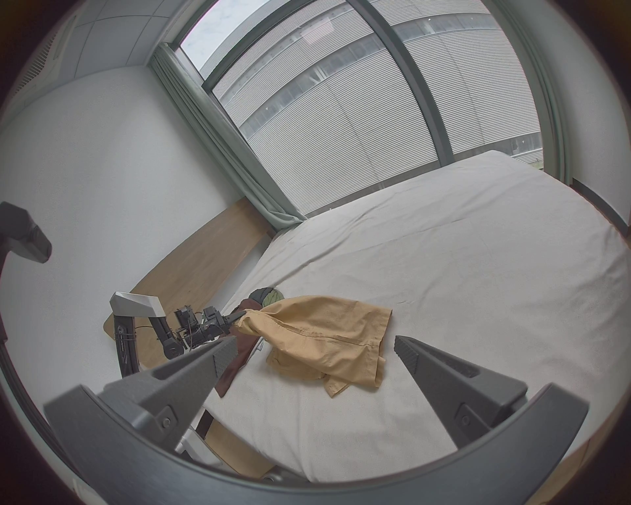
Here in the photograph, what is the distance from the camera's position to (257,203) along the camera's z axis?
1.423m

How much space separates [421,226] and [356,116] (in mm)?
974

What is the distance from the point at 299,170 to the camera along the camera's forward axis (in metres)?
1.351

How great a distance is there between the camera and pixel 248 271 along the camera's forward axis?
1.388 metres

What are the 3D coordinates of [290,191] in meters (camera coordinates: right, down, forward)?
(-0.222, -0.555, 1.474)

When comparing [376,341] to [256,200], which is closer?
[376,341]

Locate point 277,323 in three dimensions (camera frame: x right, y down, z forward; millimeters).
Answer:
(-114, 216, 494)

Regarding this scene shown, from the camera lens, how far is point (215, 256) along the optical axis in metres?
1.114

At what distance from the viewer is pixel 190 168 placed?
44.13 inches

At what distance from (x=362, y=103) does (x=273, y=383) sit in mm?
1617

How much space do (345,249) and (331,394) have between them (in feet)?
1.956

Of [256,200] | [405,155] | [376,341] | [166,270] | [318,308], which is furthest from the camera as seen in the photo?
[256,200]

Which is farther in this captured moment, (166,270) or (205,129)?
(205,129)

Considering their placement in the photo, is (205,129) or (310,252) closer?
(310,252)

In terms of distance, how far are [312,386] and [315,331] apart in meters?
0.149

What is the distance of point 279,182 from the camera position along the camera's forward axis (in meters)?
1.451

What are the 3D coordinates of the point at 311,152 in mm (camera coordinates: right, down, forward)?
(-29, -805, 1244)

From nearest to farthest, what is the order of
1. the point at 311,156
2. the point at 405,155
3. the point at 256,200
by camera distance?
the point at 405,155 → the point at 311,156 → the point at 256,200

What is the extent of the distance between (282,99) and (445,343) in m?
1.664

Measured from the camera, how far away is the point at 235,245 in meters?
1.275

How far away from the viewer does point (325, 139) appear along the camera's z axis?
1165 mm

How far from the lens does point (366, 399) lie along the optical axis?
28.6 centimetres

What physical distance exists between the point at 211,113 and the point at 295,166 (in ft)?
2.846
